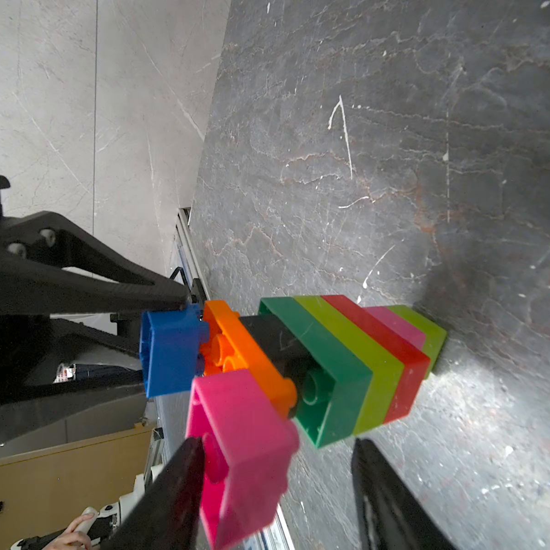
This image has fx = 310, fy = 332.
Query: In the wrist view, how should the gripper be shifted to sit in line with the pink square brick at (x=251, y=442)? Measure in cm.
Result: Left by 0.9 centimeters, then up by 1.6 centimeters.
